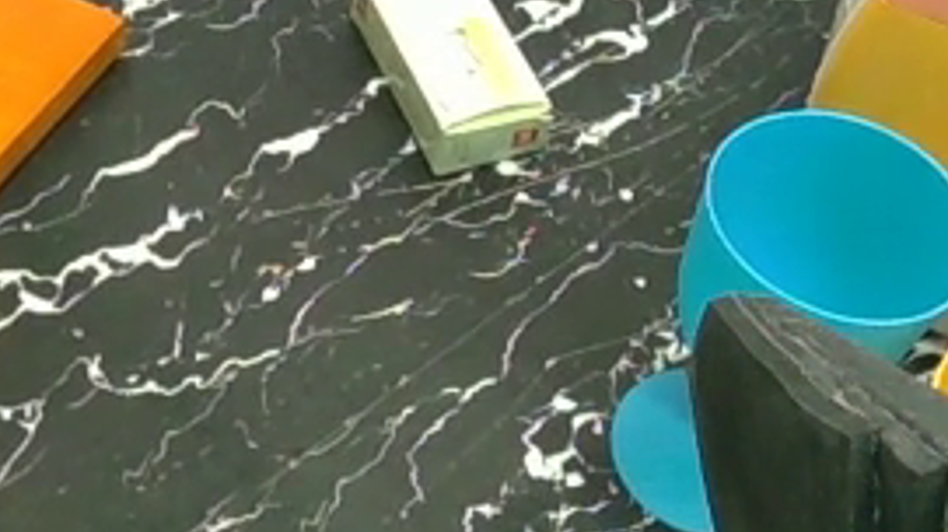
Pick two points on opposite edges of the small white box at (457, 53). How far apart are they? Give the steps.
Actual size ≈ 5.9 cm
Endpoints: (393, 87), (505, 29)
Apparent size = √((505 - 393)² + (87 - 29)²) = 126 px
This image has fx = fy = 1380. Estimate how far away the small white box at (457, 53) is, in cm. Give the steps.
Depth = focal length × actual size / apparent size = 1380 × 5.9 / 126 = 64.6 cm
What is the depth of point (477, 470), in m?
0.54
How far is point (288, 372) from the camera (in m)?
0.56
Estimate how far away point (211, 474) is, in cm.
53.3
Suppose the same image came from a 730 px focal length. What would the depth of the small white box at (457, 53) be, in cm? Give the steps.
Depth = focal length × actual size / apparent size = 730 × 5.9 / 126 = 34.2 cm
